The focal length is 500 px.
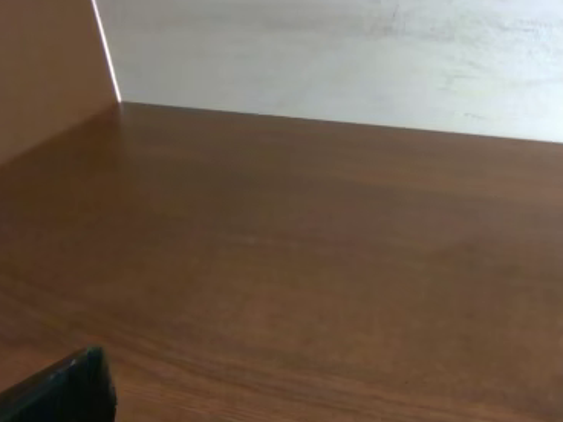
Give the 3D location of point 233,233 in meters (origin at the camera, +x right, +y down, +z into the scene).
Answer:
(-0.041, 0.019, 0.456)

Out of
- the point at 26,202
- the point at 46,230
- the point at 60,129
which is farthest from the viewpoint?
the point at 60,129

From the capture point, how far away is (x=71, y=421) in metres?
0.089

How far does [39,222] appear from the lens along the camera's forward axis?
0.505 m

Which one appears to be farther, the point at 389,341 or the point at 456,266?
the point at 456,266

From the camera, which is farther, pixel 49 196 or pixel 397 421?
pixel 49 196

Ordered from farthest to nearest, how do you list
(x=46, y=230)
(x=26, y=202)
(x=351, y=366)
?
(x=26, y=202) → (x=46, y=230) → (x=351, y=366)

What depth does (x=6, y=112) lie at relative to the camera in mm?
634

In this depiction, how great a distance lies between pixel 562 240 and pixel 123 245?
0.379 meters

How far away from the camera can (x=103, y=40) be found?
0.751m

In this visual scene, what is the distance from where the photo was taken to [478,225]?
42.6cm

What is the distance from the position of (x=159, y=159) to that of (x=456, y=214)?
1.130 ft

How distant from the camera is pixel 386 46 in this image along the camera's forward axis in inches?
23.11

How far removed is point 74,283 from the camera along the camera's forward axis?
41.7 centimetres

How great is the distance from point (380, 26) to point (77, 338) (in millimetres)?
454

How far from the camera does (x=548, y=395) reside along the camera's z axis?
27.5 cm

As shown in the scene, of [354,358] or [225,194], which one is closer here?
[354,358]

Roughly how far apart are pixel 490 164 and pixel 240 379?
360 mm

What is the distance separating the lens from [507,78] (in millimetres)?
546

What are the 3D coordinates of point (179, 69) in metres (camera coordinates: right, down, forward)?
(-0.140, -0.200, 0.724)

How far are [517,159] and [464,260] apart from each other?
206 mm

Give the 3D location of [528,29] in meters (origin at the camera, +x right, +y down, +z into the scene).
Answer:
(0.274, -0.202, 0.511)

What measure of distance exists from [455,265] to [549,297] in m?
0.075
